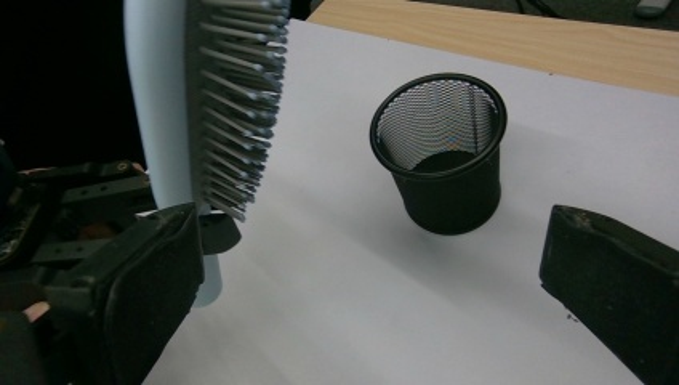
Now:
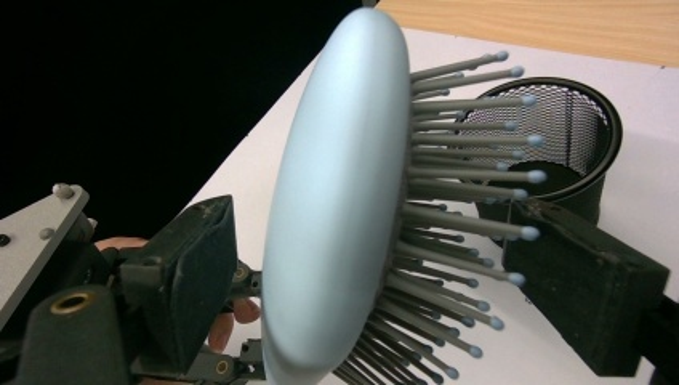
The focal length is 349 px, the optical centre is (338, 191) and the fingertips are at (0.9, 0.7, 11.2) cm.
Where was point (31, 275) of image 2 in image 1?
out of view
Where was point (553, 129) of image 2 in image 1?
[462, 120]
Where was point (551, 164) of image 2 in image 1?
[463, 152]
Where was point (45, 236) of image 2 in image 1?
out of view
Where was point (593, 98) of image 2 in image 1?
[487, 91]
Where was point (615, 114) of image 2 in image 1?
[502, 104]
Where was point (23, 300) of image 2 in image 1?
out of view
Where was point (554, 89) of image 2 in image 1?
[459, 83]
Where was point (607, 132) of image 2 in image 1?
[497, 119]
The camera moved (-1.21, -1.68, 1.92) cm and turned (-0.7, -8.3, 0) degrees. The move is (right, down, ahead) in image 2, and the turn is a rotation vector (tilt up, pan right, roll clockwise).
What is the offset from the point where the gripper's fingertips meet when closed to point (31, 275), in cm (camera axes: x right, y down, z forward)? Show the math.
Same point in image 1: out of view, so can't triangulate
Estimated depth ≈ 12.1 cm
Right of the camera ≈ -10.8 cm
Down from the camera ≈ 2.9 cm
From the fingertips = (right, down, depth) - fingertips = (-10.8, 2.9, 12.1) - (0.9, 0.7, 11.2) = (-11.7, 2.2, 0.9) cm
If I closed now, would that point be between the fingertips? no
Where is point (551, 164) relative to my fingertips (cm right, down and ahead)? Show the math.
Same point in image 1: (463, 152)
Lens distortion: small, but there's too little parallax to triangulate reliably
Estimated depth ≈ 27.8 cm
Right of the camera = (x - centre x) · depth / focal length = (551 - 338) · 27.8 / 349 = 17.0 cm
Down from the camera = (y - centre y) · depth / focal length = (164 - 191) · 27.8 / 349 = -2.2 cm
From the fingertips = (right, down, depth) - fingertips = (17.0, -2.2, 27.8) - (0.9, 0.7, 11.2) = (16.1, -2.9, 16.6) cm
If I closed now, would that point be between the fingertips? no
